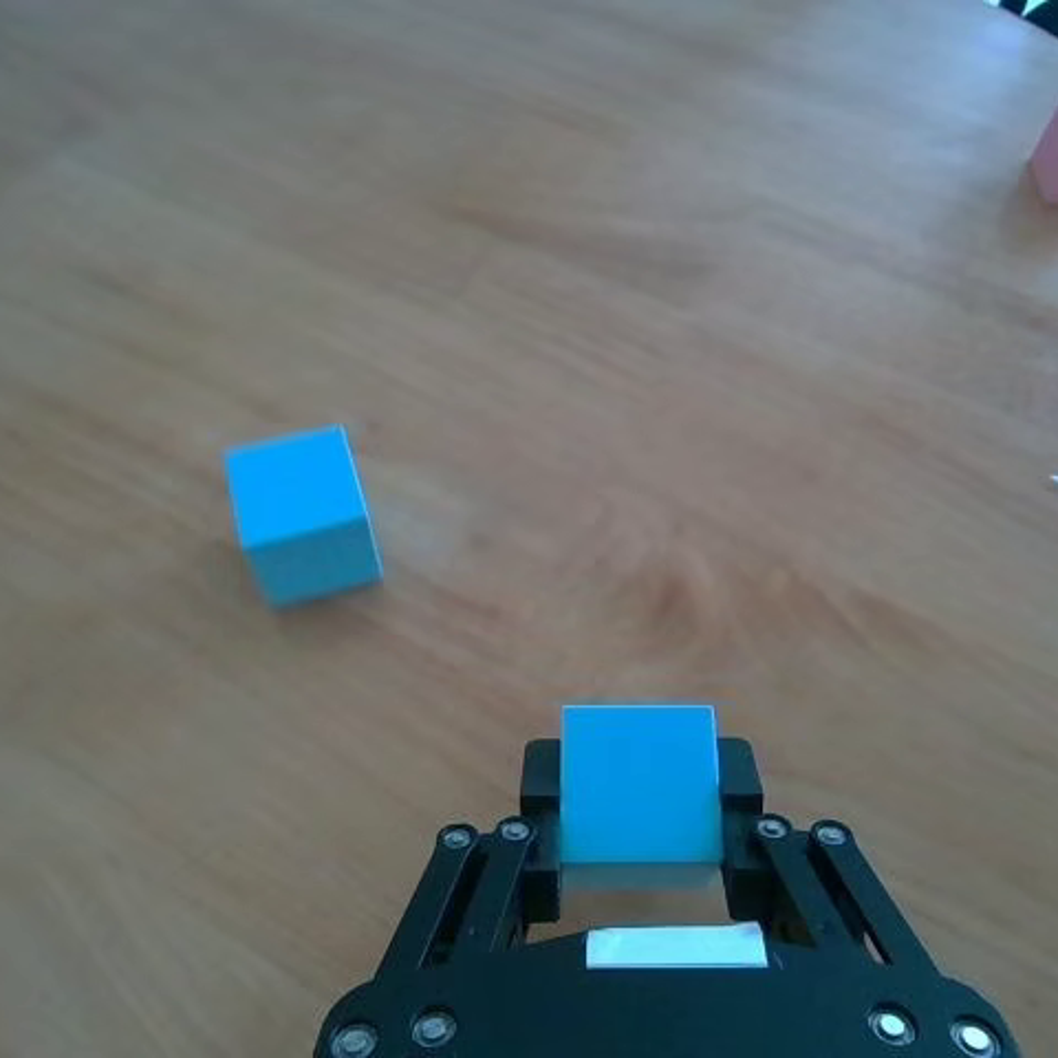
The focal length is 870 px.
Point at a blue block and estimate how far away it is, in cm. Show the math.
Position in the image: (298, 497)
Opposite edges: (280, 436), (321, 596)
Size in pixels = sqrt((321 - 280)^2 + (596 - 436)^2) = 165 px
True size: about 4.2 cm
Distance from the camera = focal length * true size / size in pixels = 870 * 4.2 / 165 = 22.1 cm
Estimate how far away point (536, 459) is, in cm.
25.7
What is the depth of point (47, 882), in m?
0.184
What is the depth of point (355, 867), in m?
0.191
